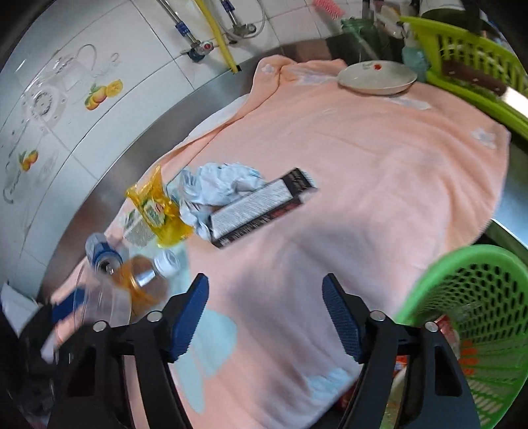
Where would the wrapper be in the camera's coordinate system (x right, y up, z forward)? Give x, y, z in centimetres.
Answer: (-13.8, 2.2, 24.2)
